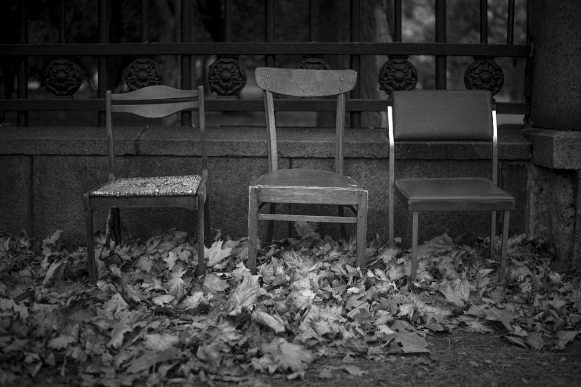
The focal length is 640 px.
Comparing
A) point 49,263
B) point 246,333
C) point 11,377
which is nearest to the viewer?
point 11,377

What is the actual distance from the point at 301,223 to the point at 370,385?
2083mm

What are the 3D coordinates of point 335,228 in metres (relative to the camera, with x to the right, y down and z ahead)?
(0.33, 0.25, 4.70)

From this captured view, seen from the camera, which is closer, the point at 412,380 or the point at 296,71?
the point at 412,380

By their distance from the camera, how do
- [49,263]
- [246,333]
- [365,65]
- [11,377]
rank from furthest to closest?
[365,65] > [49,263] > [246,333] > [11,377]

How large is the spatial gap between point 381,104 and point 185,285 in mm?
2054

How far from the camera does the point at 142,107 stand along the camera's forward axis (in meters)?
4.02

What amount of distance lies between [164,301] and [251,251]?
0.60 m

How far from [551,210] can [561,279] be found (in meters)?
0.67

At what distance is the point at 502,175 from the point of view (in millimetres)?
4574

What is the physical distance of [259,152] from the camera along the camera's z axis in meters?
4.55

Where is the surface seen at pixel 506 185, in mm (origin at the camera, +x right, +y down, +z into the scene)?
(1537, -60, 4578)

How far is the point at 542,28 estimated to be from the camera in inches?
175

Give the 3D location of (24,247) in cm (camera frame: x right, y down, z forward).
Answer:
(-185, 37, 447)

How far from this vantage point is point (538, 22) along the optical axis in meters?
4.52

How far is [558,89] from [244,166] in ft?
7.25

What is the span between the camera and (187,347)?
2871 mm

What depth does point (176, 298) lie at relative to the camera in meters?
3.49

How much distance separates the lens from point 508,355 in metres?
2.99

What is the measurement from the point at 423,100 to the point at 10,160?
2943 mm

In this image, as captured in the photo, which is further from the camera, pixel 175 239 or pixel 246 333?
pixel 175 239

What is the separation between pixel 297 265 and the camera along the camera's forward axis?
394cm
